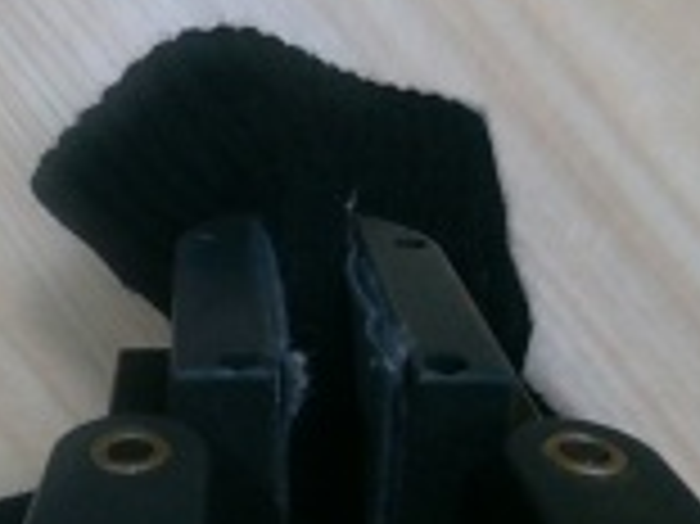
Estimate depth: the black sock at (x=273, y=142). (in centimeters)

The black sock at (x=273, y=142) appears at a camera distance of 9.8 cm.

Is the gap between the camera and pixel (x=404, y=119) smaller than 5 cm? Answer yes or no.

No.

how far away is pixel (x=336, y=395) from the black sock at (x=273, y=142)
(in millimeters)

As the crow flies, the black sock at (x=273, y=142) to pixel (x=336, y=395) is 26 mm.

